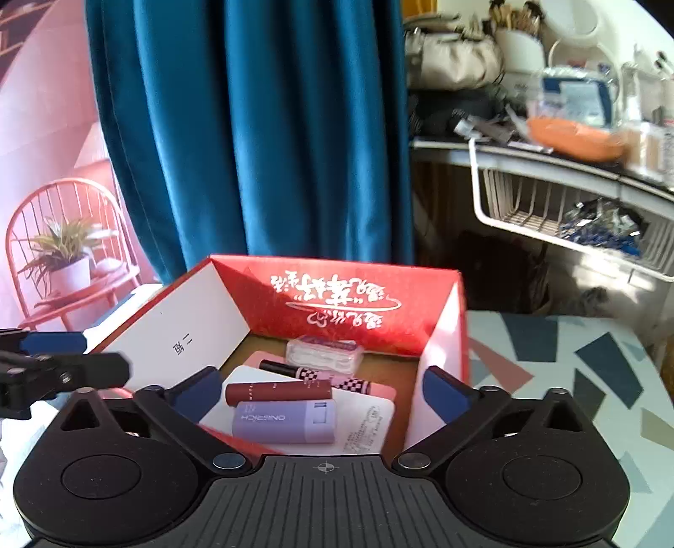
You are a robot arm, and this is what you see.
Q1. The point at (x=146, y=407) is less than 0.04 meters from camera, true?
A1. nope

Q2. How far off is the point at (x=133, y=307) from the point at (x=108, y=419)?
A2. 58.3 centimeters

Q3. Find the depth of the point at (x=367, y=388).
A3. 29.3 centimeters

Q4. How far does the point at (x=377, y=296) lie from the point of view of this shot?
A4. 32.8 centimeters

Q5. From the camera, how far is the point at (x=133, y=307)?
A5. 54.7 centimeters

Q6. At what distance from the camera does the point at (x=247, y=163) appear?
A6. 40.7 centimeters

